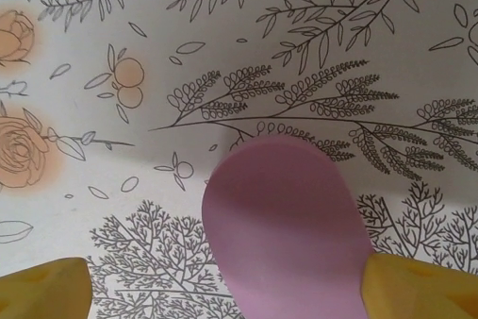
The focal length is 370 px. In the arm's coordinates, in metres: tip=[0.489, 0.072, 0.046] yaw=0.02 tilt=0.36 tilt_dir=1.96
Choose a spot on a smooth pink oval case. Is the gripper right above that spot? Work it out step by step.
Smooth pink oval case: pixel (290, 237)
Where the gripper would land: (229, 264)
Gap right in the picture ≈ 0.015 m
Gap up in the picture ≈ 0.009 m
Picture right, in the arm's axes = (cos(yaw), sin(yaw)) = (cos(0.02), sin(0.02)) = (1.000, 0.020)
Picture up, in the arm's axes = (-sin(yaw), cos(yaw)) = (-0.020, 1.000)
Move = gap right * picture right + gap up * picture up = 0.015 * (1.000, 0.020) + 0.009 * (-0.020, 1.000) = (0.015, 0.009) m
Goal = tip + move = (0.489, 0.072) + (0.015, 0.009) = (0.504, 0.081) m
Distance to move = sqrt(0.015^2 + 0.009^2) = 0.017 m
Lined up (within 0.02 m)? 0.017 < 0.02, so yes
